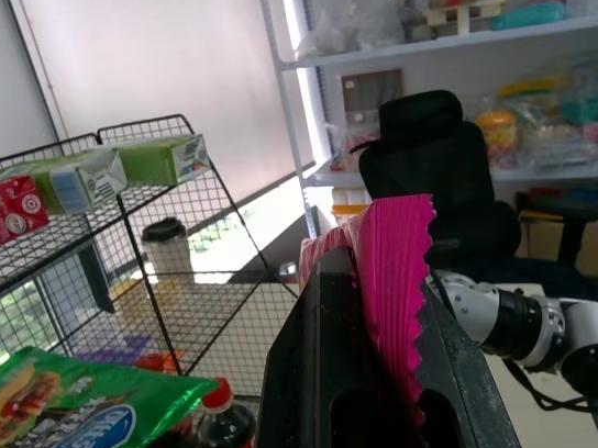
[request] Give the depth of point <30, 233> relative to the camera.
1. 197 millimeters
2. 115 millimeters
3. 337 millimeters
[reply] 3. 337 millimeters
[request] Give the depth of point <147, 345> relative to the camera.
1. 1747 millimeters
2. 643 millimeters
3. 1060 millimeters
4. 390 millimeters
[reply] 2. 643 millimeters
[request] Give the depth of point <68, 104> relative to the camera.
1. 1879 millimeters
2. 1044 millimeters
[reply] 2. 1044 millimeters
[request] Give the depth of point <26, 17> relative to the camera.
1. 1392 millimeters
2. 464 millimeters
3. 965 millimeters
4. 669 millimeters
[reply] 3. 965 millimeters
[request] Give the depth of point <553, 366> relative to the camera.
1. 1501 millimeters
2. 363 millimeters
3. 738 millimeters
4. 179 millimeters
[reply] 2. 363 millimeters
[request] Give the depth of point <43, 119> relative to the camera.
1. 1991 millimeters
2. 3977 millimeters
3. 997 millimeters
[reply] 3. 997 millimeters
